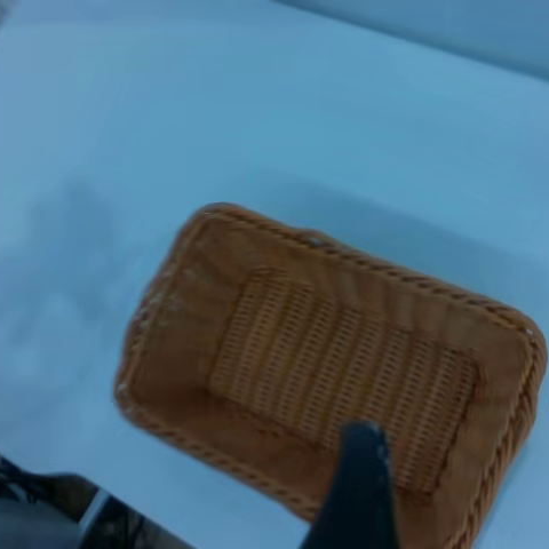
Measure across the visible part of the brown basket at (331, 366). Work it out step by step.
True size ≈ 31.9 cm
Edges: (138, 309), (515, 454)
Size in pixels = √((515 - 138)² + (454 - 309)²) = 404 px
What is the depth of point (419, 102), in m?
0.774
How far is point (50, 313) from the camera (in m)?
0.774
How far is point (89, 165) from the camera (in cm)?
84.4
